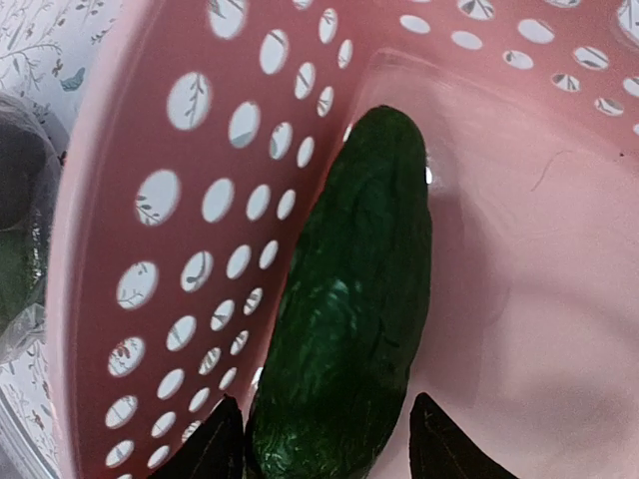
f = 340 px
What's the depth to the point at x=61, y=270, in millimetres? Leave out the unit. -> 36
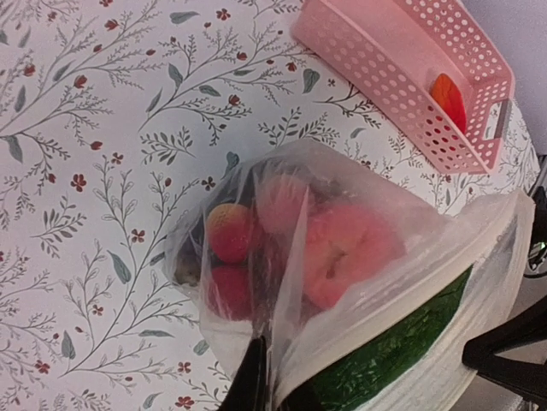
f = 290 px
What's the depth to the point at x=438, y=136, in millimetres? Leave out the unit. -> 280
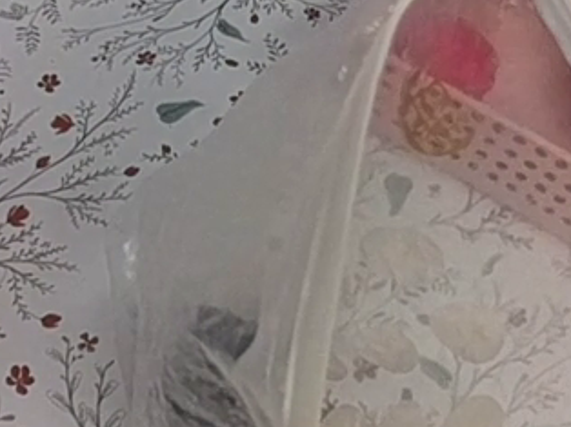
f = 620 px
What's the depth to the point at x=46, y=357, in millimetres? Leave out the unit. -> 334
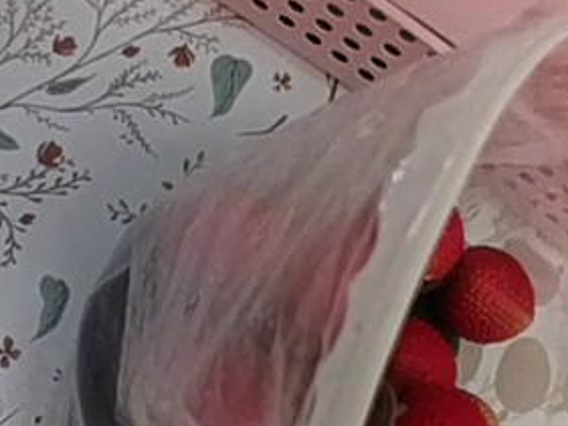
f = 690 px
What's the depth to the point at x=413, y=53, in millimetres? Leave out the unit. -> 281
